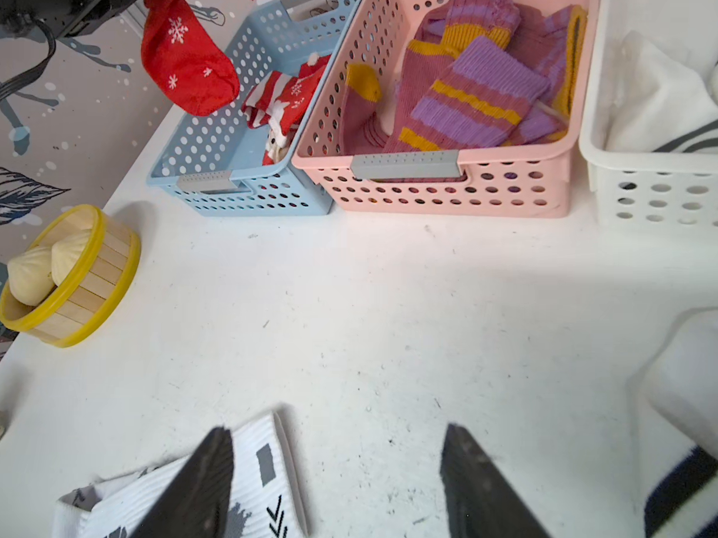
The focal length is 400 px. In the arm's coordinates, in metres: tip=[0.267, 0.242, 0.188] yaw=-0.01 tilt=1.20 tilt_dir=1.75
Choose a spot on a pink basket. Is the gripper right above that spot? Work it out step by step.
Pink basket: pixel (517, 178)
Going straight down, the gripper lands at: (477, 521)
Offset right in the picture ≈ 0.072 m
Offset up in the picture ≈ 0.165 m
Picture right, in the arm's axes = (cos(yaw), sin(yaw)) = (cos(-0.01), sin(-0.01)) = (1.000, -0.010)
Picture up, in the arm's axes = (-sin(yaw), cos(yaw)) = (0.010, 1.000)
Move = offset right × picture right + offset up × picture up = 0.072 × (1.000, -0.010) + 0.165 × (0.010, 1.000) = (0.074, 0.164) m
New position = tip + move = (0.267, 0.242) + (0.074, 0.164) = (0.341, 0.406) m
Length of the move = √(0.074² + 0.164²) = 0.180 m
Lined up (within 0.02 m)? 0.180 ≥ 0.02, so no
